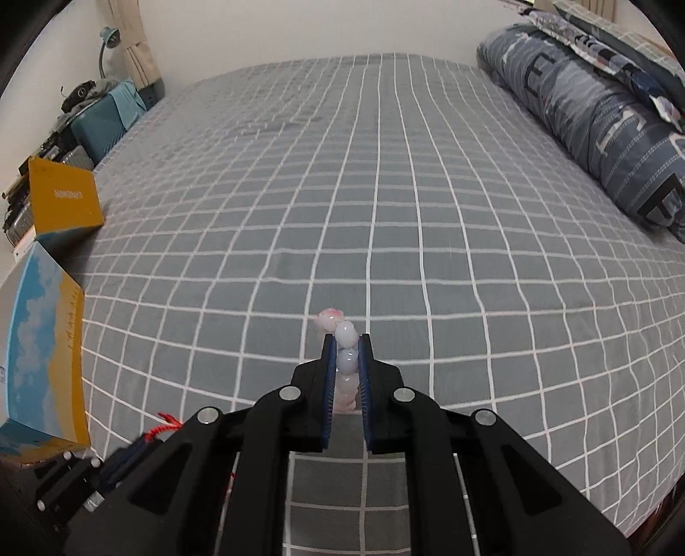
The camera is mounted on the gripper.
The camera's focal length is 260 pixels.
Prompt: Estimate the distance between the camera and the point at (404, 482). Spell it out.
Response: Fourteen centimetres

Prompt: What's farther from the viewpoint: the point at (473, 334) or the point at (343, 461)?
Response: The point at (473, 334)

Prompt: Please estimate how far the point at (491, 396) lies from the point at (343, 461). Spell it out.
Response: Twelve centimetres

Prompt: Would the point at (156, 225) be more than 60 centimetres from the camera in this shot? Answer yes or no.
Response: No

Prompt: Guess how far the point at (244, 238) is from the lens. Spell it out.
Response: Twenty-seven centimetres

